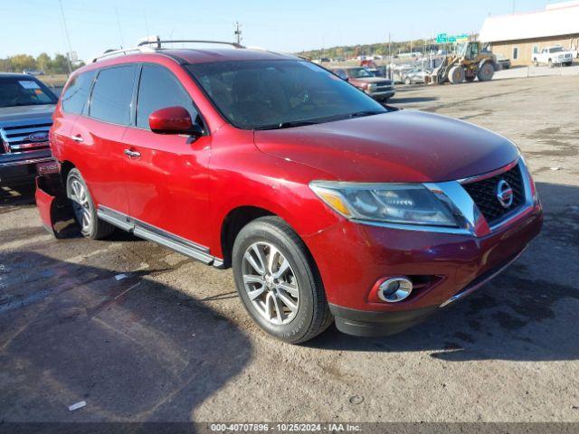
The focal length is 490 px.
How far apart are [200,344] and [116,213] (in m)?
1.97

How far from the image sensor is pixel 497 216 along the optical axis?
2.84 m

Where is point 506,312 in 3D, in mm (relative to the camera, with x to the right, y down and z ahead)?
(1489, 656, 3338)

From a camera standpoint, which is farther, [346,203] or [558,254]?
[558,254]

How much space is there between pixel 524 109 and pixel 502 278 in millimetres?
13514

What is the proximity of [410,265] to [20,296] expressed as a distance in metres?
3.37

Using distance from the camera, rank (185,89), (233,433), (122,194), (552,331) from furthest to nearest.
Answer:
1. (122,194)
2. (185,89)
3. (552,331)
4. (233,433)

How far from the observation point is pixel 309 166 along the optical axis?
2752 millimetres

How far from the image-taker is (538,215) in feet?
10.5

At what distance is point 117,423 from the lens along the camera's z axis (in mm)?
2549

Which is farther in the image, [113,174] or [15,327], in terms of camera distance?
[113,174]

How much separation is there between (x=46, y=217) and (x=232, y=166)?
3.52 metres

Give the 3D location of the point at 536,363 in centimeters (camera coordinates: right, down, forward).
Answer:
(143, 84, 281)

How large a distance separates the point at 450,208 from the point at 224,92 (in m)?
1.92

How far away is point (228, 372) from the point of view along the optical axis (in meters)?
2.91

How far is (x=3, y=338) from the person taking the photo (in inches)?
136

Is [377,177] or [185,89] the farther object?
[185,89]

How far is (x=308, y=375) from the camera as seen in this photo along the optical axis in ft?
9.36

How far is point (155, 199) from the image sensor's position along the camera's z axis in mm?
3932

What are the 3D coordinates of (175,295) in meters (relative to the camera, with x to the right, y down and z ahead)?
(-0.94, 0.64, 3.97)

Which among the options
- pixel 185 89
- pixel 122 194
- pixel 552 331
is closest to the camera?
pixel 552 331

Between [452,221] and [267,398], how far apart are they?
4.58 feet

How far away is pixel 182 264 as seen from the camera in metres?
4.63
